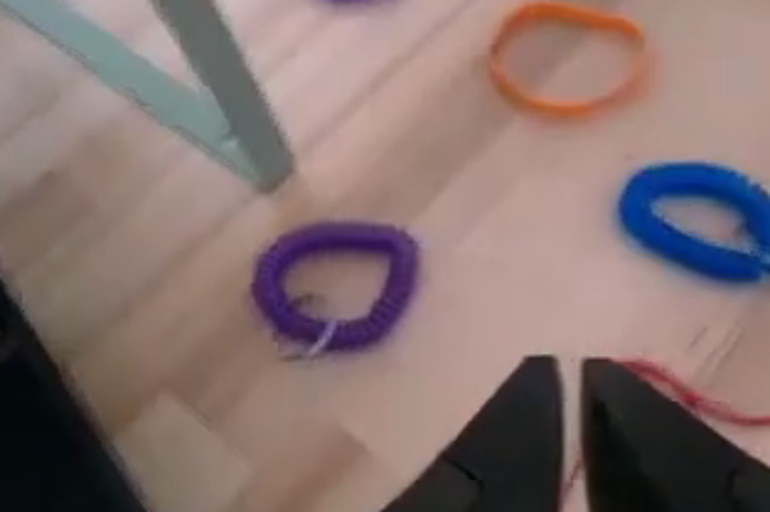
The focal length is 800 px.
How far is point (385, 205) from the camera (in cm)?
28.2
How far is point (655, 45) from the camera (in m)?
0.316
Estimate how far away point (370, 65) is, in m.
0.310
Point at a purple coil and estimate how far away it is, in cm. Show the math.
Pixel: (316, 240)
Edge pixels: (252, 285), (416, 285)
Span in pixels = 416 − 252 = 164 px
Actual span ≈ 5.4 cm
Distance = focal length × actual span ÷ span in pixels = 800 × 5.4 ÷ 164 = 26.3 cm
